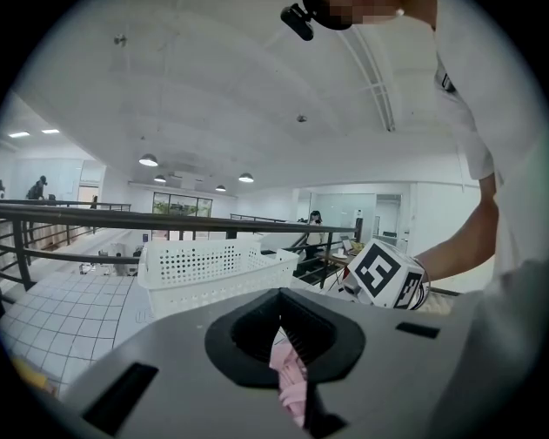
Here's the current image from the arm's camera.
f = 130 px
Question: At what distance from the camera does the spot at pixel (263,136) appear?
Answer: 366.6 cm

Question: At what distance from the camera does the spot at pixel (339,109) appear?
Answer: 219.4 cm

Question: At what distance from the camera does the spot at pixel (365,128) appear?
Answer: 251.7 cm

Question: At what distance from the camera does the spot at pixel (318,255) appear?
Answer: 136.2 cm

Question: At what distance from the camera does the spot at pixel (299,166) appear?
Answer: 401.9 cm

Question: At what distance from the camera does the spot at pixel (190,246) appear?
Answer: 35.5 cm

